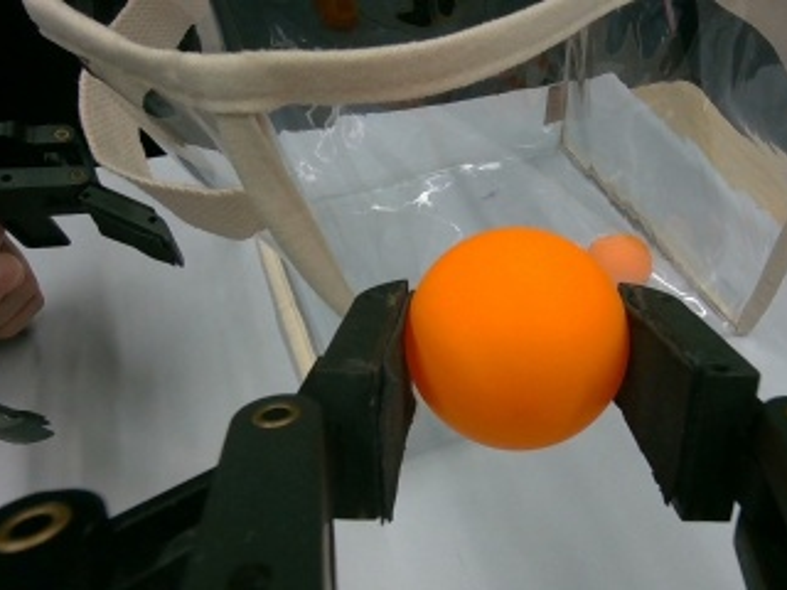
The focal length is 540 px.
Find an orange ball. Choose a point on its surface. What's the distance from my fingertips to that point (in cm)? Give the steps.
Where the fingertips would meet: pixel (510, 335), depth ≈ 11.2 cm
Orange ball: pixel (620, 251), depth ≈ 30.6 cm
Ahead = object depth − fingertip depth = 30.6 − 11.2 = 19.4 cm
Right of the fingertips ≈ 7.9 cm
Down from the fingertips ≈ -3.4 cm
Straight-line distance = √(ahead² + right² + down²) = √(19.4² + 7.9² + (-3.4)²) = 21.2 cm
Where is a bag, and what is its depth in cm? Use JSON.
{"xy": [379, 129], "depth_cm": 42.5}
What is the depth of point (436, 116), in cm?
44.0
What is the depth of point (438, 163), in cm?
40.4
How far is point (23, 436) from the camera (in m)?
0.18
